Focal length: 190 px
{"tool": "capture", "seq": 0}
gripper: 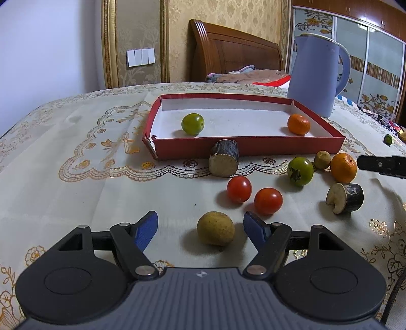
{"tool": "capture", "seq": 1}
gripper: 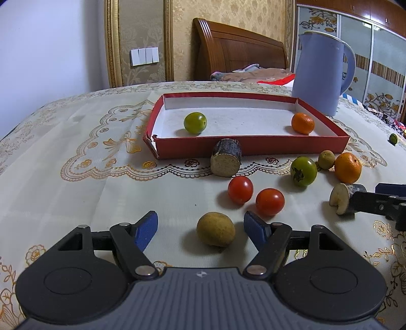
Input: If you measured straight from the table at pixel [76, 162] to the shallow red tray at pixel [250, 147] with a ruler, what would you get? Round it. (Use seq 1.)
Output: Best guess: 25 centimetres.
